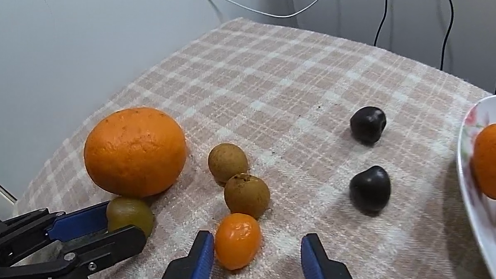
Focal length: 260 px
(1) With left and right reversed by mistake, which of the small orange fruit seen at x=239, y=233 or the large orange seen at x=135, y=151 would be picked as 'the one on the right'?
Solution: the large orange
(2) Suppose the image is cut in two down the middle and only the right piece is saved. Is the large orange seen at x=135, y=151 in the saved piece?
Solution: no
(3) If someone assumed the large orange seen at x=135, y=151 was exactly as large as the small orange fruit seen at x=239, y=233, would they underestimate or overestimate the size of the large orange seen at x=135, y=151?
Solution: underestimate
